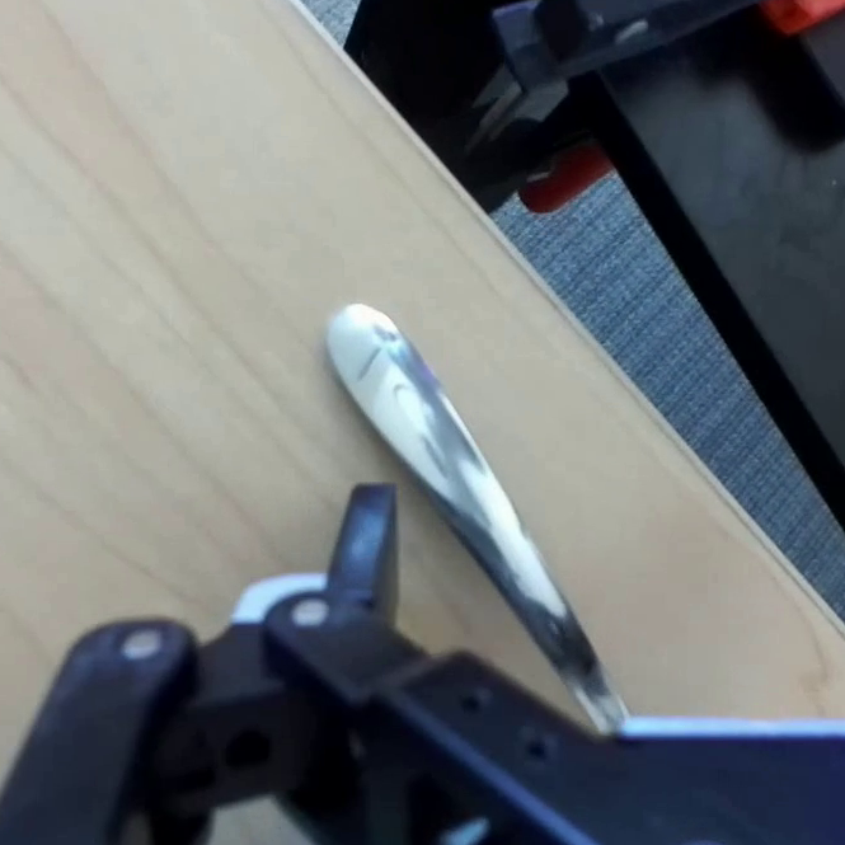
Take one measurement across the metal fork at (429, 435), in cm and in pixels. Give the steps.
Actual size ≈ 8.0 cm
Edges: (336, 311), (602, 666)
Size in pixels = √((602 − 336)² + (666 − 311)²) = 444 px
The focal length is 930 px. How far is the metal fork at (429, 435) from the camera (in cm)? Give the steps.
Distance = focal length × actual size ÷ size in pixels = 930 × 8.0 ÷ 444 = 16.8 cm
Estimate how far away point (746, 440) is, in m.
1.033
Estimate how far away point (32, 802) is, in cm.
8.3
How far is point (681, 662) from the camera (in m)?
0.178
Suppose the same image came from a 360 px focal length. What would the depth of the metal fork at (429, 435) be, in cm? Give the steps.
Distance = focal length × actual size ÷ size in pixels = 360 × 8.0 ÷ 444 = 6.5 cm
